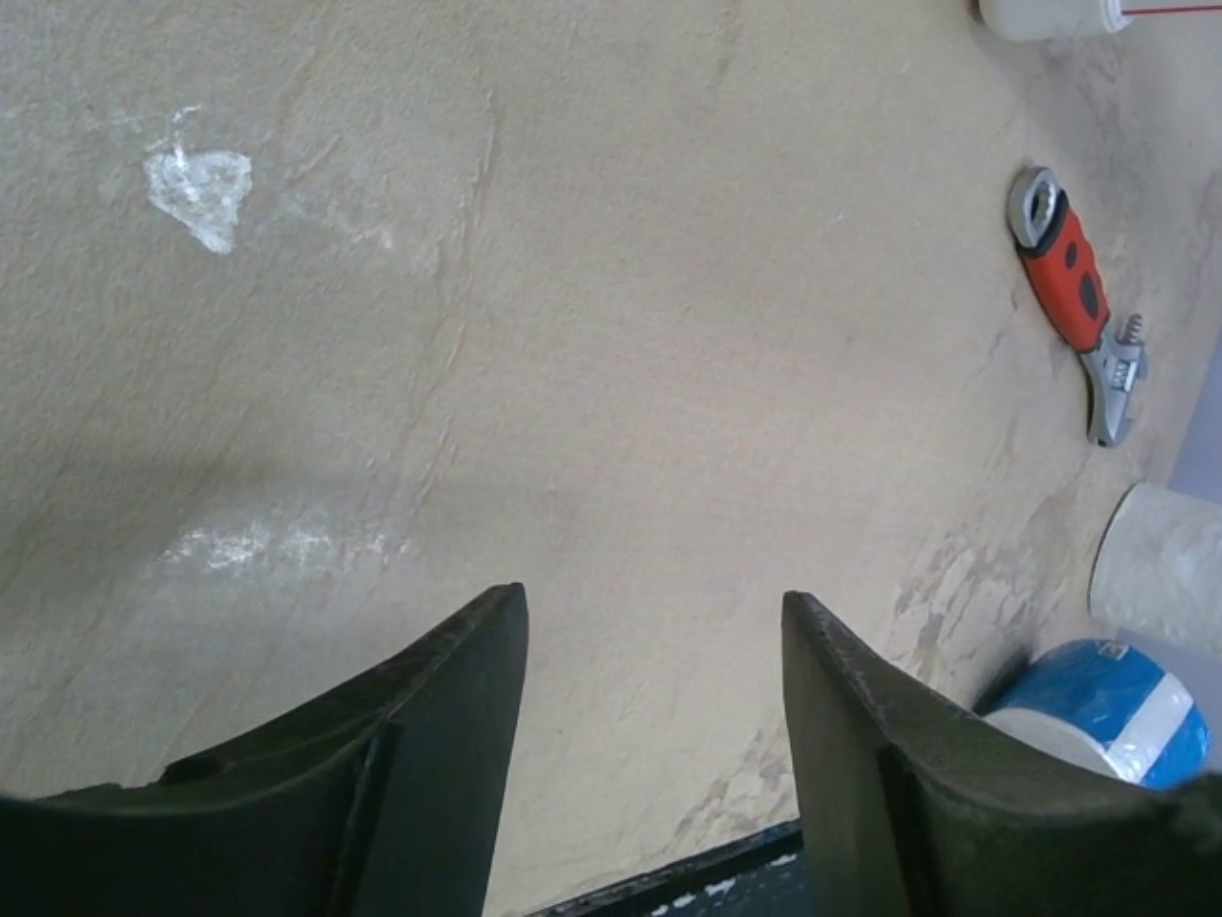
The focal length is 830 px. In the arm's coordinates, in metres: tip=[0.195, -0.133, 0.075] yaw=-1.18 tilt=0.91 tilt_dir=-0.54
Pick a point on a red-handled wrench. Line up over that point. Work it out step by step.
Red-handled wrench: at (1056, 256)
Going straight down, the gripper lands at: (448, 493)
Offset right in the picture ≈ 0.305 m
Offset up in the picture ≈ 0.037 m
Picture right, in the arm's axes = (cos(yaw), sin(yaw)) = (cos(-1.18), sin(-1.18)) = (0.381, -0.925)
Picture up, in the arm's axes = (-sin(yaw), cos(yaw)) = (0.925, 0.381)
Move = offset right × picture right + offset up × picture up = 0.305 × (0.381, -0.925) + 0.037 × (0.925, 0.381) = (0.150, -0.268) m
Target = tip + move = (0.195, -0.133) + (0.150, -0.268) = (0.345, -0.401) m
Length of the move = √(0.150² + (-0.268)²) = 0.307 m
Lined up already (within 0.02 m)? 0.307 ≥ 0.02, so no
